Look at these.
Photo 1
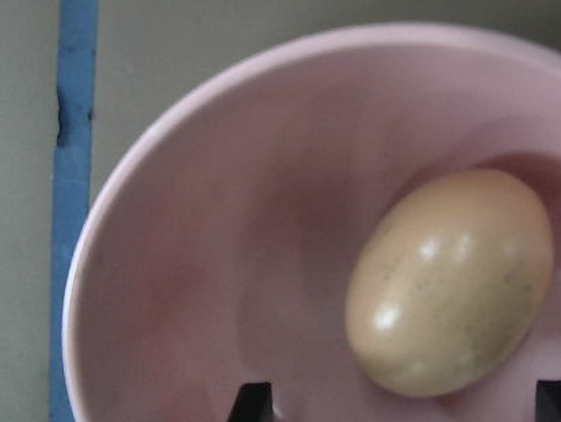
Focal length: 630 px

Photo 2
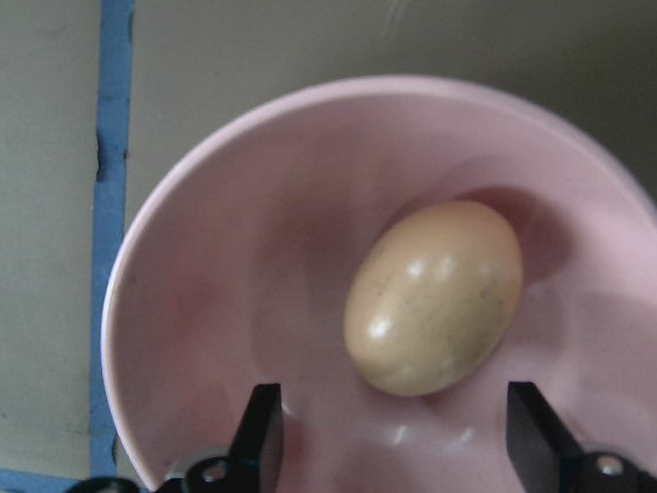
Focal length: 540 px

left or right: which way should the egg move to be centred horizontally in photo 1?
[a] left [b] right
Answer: a
